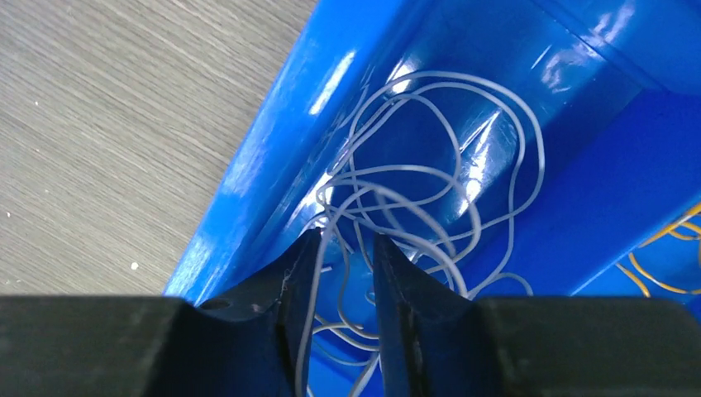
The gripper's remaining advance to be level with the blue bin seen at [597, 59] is 35 millimeters.
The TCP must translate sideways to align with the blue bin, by 89 millimeters to the right.
